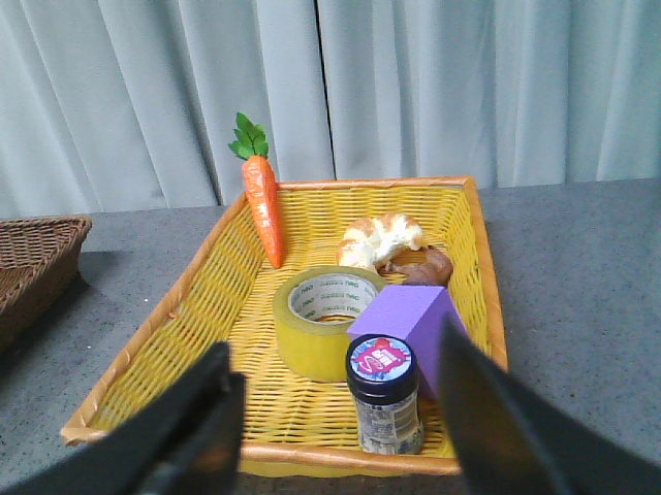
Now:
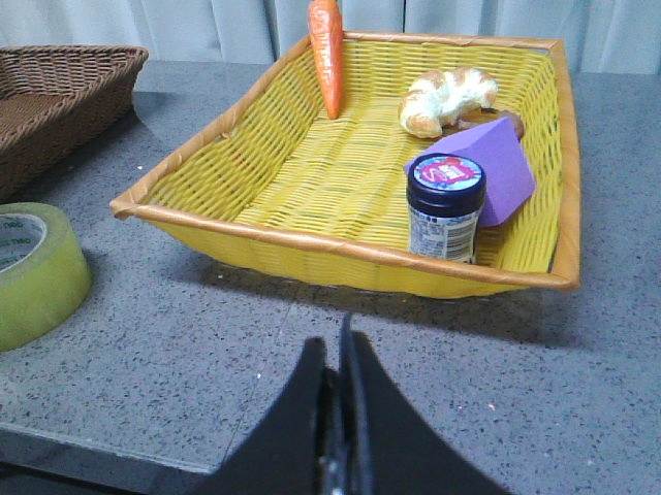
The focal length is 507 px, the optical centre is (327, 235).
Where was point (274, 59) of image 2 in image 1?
[215, 202]
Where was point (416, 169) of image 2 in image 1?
[352, 359]
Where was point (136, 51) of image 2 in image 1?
[80, 221]
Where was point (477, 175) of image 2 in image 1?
[408, 357]
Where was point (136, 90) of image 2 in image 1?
[82, 252]
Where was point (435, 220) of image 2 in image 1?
[380, 408]
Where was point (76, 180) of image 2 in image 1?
[24, 372]
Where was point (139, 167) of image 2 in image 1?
[89, 346]
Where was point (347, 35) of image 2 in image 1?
[281, 186]
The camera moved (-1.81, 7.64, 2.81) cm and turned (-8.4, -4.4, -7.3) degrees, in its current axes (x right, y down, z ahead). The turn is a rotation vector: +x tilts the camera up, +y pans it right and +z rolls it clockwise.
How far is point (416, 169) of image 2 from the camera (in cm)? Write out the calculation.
Same point in image 1: (352, 359)
Lens distortion: small
Without the rotation = (352, 359) rotated by (8.4, 4.4, 7.3) degrees = (379, 288)
Disparity in y = 288 - 169 = 119 px
Pixels from centre = 288 - 235 = 53 px
Depth = (focal length * move down - pixels from centre * move ahead) / disparity = (507 * 7.64 - 53 * 2.81) / 119 = (3873.48 - 148.93) / 119 = 3724.55 / 119 = 31.3 cm
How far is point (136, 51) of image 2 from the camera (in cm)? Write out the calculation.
Same point in image 1: (80, 221)
Lens distortion: small
Without the rotation = (80, 221) rotated by (8.4, 4.4, 7.3) degrees = (131, 119)
Disparity in y = 119 - 51 = 68 px
Pixels from centre = 119 - 235 = -116 px
Depth = (focal length * move down - pixels from centre * move ahead) / disparity = (507 * 7.64 - (-116) * 2.81) / 68 = (3873.48 - (-325.96)) / 68 = 4199.44 / 68 = 61.8 cm
